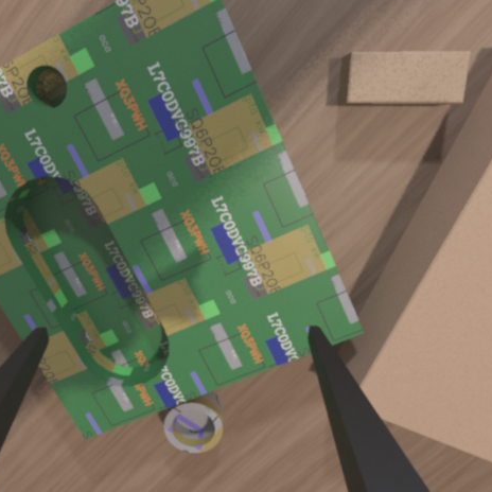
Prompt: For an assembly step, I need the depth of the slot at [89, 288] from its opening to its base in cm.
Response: 2 centimetres

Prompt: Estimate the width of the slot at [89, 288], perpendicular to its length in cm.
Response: 5 centimetres

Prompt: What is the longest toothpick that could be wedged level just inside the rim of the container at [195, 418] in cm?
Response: 3 centimetres

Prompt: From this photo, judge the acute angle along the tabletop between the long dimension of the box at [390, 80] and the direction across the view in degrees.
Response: 2°

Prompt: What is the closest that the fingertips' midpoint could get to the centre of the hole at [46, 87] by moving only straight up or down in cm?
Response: 10 centimetres

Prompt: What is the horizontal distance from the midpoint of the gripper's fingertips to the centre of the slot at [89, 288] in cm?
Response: 7 centimetres

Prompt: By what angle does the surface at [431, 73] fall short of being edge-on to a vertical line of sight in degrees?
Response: 90°

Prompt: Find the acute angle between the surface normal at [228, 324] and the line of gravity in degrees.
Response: 0°

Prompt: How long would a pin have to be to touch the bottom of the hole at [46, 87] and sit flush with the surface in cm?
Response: 2 centimetres

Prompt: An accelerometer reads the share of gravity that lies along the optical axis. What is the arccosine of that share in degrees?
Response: 16°

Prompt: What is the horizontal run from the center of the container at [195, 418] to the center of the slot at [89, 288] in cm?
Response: 11 centimetres

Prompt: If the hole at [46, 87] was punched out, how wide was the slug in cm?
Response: 2 centimetres

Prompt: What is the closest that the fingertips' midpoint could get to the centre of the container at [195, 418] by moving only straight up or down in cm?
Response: 12 centimetres

